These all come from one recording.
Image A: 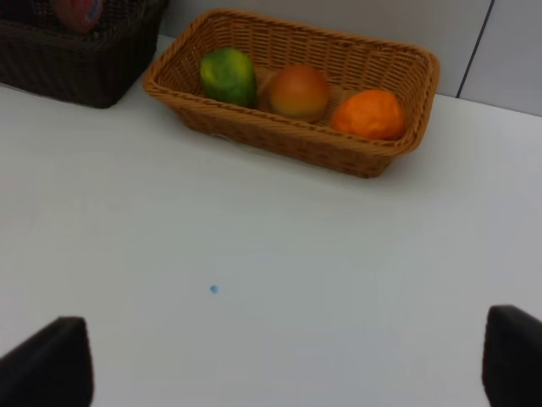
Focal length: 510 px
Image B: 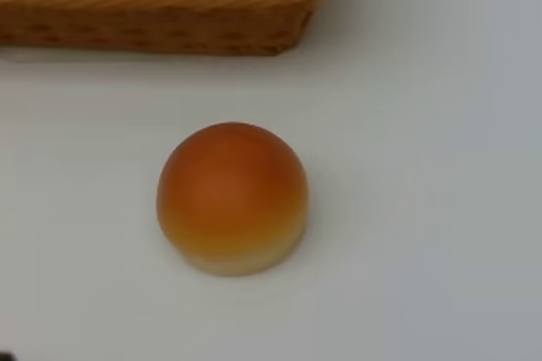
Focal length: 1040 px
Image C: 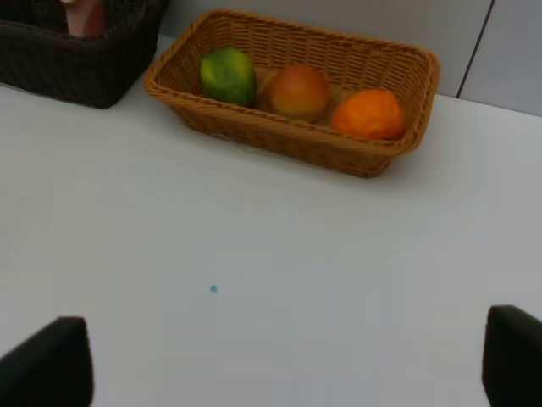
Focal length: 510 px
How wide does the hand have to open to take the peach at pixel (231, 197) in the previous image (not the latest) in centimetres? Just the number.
6.1
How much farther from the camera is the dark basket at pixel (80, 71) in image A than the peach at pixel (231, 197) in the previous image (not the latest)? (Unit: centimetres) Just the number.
13.1
